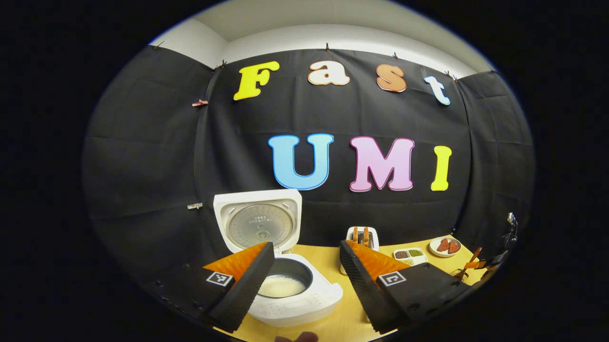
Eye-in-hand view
Taking depth into account, the spot at pixel <251, 219> and the spot at pixel <219, 267> are 318 mm apart.
The camera's distance to the spot at pixel <309, 154> comes out to 748 mm.
The spot at pixel <251, 219> sits 381 mm from the camera.
